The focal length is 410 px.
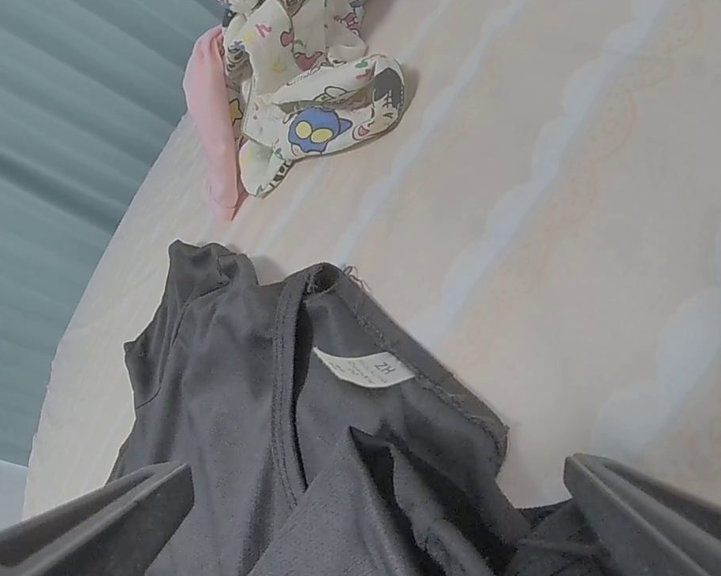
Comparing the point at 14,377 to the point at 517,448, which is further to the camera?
the point at 14,377

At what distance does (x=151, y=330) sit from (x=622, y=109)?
16.06 inches

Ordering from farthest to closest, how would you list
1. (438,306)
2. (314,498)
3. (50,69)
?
(50,69) → (438,306) → (314,498)

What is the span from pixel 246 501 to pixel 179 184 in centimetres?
58.4

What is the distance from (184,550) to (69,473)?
497 mm

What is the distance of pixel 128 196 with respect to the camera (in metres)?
1.480

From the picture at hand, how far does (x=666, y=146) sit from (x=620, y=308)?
2.18 inches

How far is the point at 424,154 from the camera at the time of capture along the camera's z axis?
0.192 m

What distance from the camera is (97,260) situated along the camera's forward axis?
61.63 inches

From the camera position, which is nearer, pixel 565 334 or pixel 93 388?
pixel 565 334

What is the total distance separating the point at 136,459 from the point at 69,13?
1.544m

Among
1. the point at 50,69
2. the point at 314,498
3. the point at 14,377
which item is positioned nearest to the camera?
the point at 314,498

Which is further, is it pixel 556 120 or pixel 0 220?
pixel 0 220

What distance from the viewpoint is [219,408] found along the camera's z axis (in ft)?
0.720

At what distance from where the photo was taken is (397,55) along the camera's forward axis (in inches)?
10.02

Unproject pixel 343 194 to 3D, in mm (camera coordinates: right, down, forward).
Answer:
(-10, -54, 231)

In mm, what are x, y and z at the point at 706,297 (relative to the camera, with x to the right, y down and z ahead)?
(89, 4, 86)

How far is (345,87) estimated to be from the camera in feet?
0.725

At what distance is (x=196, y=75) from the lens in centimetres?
29.6

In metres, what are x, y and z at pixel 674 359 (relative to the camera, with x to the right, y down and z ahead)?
(0.080, 0.019, 0.087)

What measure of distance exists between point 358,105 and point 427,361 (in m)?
0.162

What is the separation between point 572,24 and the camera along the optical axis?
14.9 cm

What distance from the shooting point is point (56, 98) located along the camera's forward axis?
1175 mm
